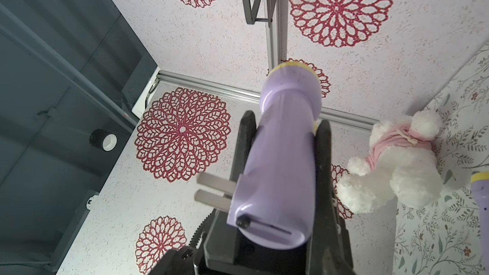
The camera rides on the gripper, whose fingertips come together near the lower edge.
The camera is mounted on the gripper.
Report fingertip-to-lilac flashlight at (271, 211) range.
0.8 inches.
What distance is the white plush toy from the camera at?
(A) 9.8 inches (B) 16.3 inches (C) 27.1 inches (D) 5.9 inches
B
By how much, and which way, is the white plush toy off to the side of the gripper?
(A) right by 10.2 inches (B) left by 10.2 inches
A
